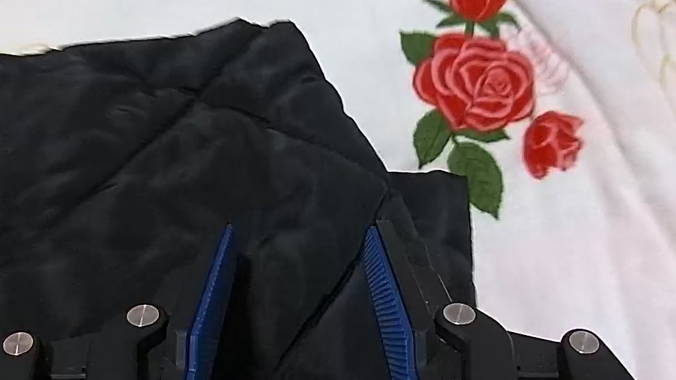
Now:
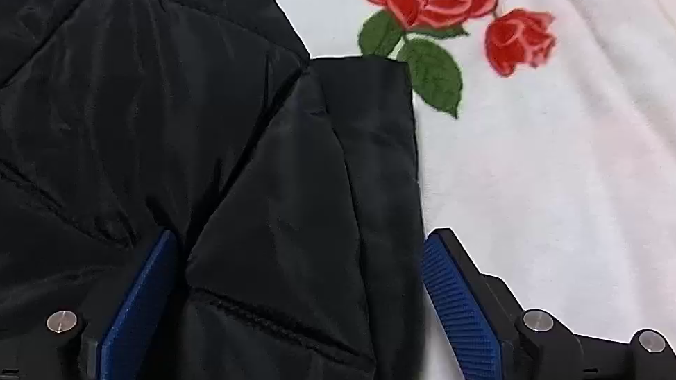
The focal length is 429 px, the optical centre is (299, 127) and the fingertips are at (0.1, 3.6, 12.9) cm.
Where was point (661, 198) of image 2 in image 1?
[662, 288]
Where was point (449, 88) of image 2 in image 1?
[492, 191]
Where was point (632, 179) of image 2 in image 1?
[639, 272]
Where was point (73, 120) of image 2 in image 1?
[178, 227]
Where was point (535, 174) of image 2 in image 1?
[560, 270]
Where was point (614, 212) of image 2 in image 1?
[622, 301]
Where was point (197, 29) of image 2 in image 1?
[296, 154]
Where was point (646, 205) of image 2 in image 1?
[649, 294]
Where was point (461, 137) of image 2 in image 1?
[500, 236]
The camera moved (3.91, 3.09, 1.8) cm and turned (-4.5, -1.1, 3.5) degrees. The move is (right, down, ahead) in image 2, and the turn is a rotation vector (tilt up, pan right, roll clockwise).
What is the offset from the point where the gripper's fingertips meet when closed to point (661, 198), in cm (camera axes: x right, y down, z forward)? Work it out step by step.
In image 1: (662, 288)
Lens distortion: too large to triangulate
Depth by eye ≈ 14.5 cm
Right of the camera ≈ 17.0 cm
Down from the camera ≈ 3.4 cm
Offset = (right, down, depth) - fingertips = (17.0, 3.4, 14.5) - (0.1, 3.6, 12.9) = (16.9, -0.2, 1.6) cm
Between the fingers? no
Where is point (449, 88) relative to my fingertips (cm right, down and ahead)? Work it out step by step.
In image 1: (492, 191)
Lens distortion: too large to triangulate
Depth by eye ≈ 20.2 cm
Right of the camera ≈ 7.4 cm
Down from the camera ≈ -1.9 cm
Offset = (right, down, depth) - fingertips = (7.4, -1.9, 20.2) - (0.1, 3.6, 12.9) = (7.3, -5.5, 7.3) cm
Between the fingers? no
